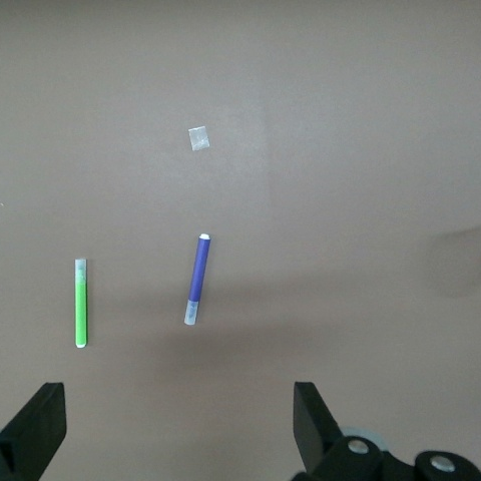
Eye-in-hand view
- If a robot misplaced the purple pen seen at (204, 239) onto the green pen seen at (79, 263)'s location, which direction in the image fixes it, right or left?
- Right.
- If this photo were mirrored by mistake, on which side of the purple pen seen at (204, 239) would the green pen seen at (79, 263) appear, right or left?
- Right.
